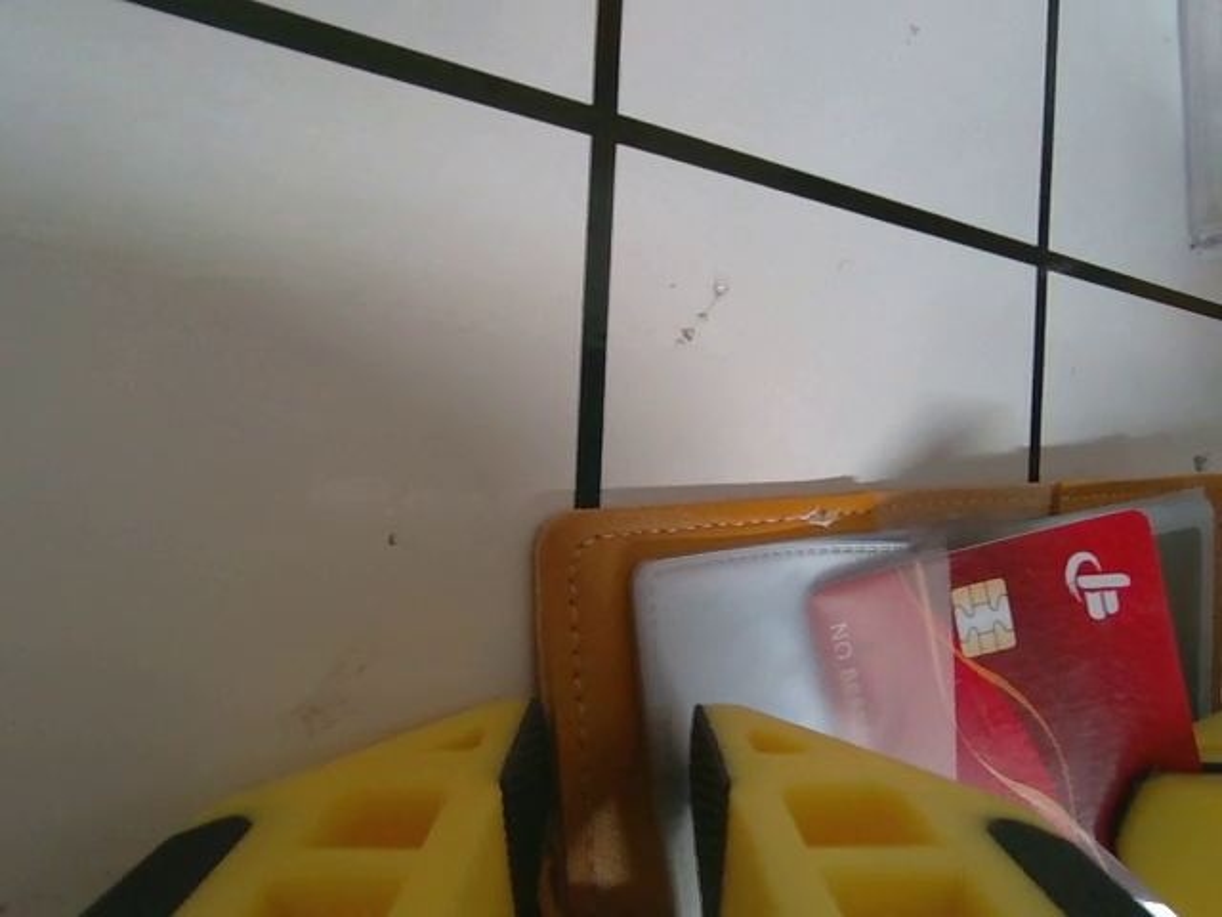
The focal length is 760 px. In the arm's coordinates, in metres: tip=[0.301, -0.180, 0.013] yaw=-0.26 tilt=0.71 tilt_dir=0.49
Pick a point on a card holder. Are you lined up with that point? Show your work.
Card holder: pixel (575, 612)
Spot straight below the gripper: (618, 737)
Gap right in the image ≈ -0.005 m
Gap up in the image ≈ 0.016 m
Image right, in the arm's axes = (cos(yaw), sin(yaw)) = (cos(-0.26), sin(-0.26)) = (0.966, -0.257)
Image up, in the arm's axes = (-sin(yaw), cos(yaw)) = (0.257, 0.966)
Move = gap right × image right + gap up × image up = -0.005 × (0.966, -0.257) + 0.016 × (0.257, 0.966) = (-0.001, 0.017) m
Target = tip + move = (0.301, -0.180) + (-0.001, 0.017) = (0.300, -0.163) m
Distance to move = √((-0.001)² + 0.017²) = 0.017 m
Lined up (within 0.02 m)? 0.017 < 0.02, so yes
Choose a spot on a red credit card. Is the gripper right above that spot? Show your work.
Red credit card: pixel (1070, 652)
Spot straight below the gripper: (618, 737)
Gap right in the image ≈ 0.071 m
Gap up in the image ≈ 0.004 m
Image right, in the arm's axes = (cos(yaw), sin(yaw)) = (cos(-0.26), sin(-0.26)) = (0.966, -0.257)
Image up, in the arm's axes = (-sin(yaw), cos(yaw)) = (0.257, 0.966)
Move = gap right × image right + gap up × image up = 0.071 × (0.966, -0.257) + 0.004 × (0.257, 0.966) = (0.070, -0.014) m
Target = tip + move = (0.301, -0.180) + (0.070, -0.014) = (0.371, -0.194) m
Distance to move = √(0.070² + (-0.014)²) = 0.071 m
Lined up (within 0.02 m)? 0.071 ≥ 0.02, so no
